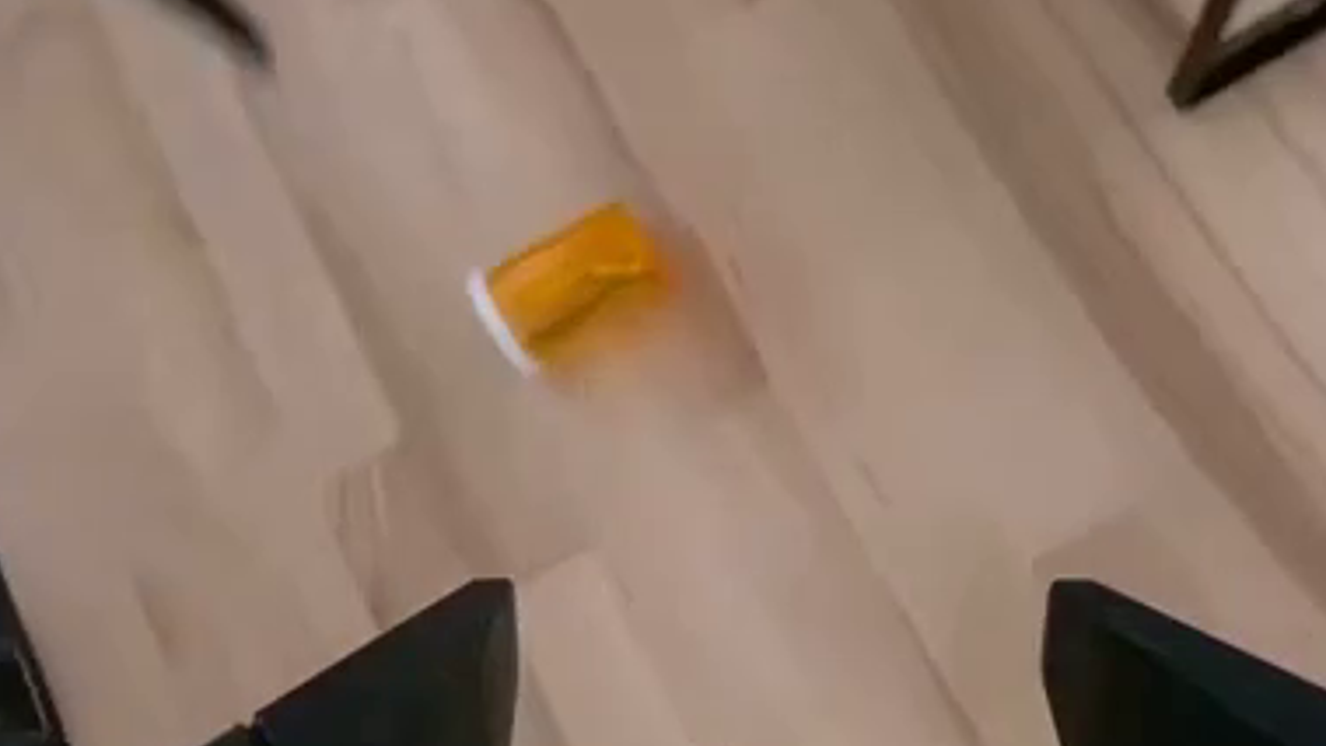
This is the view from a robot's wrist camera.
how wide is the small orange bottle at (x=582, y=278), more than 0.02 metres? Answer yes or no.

yes

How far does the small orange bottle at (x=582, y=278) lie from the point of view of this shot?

approx. 42.0 centimetres

